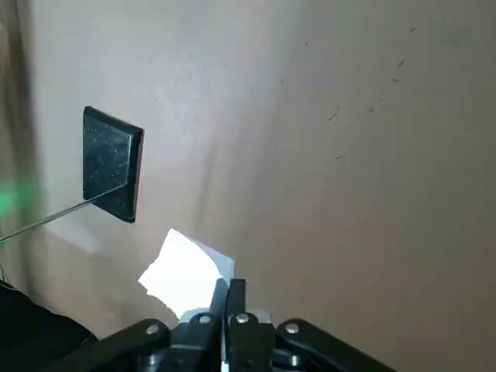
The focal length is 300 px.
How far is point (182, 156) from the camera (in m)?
0.525
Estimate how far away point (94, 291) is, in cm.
78.5
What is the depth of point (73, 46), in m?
0.538
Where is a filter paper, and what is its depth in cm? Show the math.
Position in the image: (186, 270)
Edges: (168, 307), (206, 246)
Apparent size = sqrt((206 - 168)^2 + (307 - 246)^2) = 72 px
Real size ≈ 4.1 cm
Distance from the camera = focal length * real size / apparent size = 300 * 4.1 / 72 = 17.1 cm
